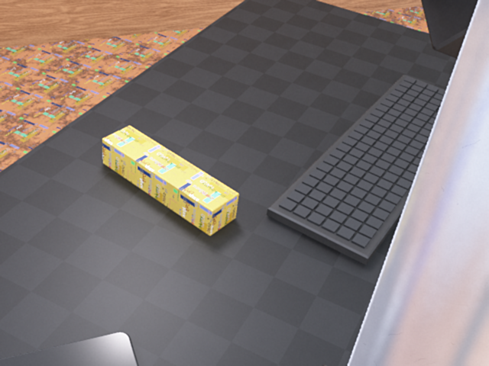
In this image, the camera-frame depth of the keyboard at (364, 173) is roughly 32.3 inches.
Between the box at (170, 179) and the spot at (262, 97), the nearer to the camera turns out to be the box at (170, 179).
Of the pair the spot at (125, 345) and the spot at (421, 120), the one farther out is the spot at (421, 120).
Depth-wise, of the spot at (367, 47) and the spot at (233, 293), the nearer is the spot at (233, 293).
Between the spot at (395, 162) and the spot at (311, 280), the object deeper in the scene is the spot at (395, 162).
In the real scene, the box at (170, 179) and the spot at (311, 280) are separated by 7.7 inches, point to point.
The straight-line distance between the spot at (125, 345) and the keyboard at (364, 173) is 15.3 inches.
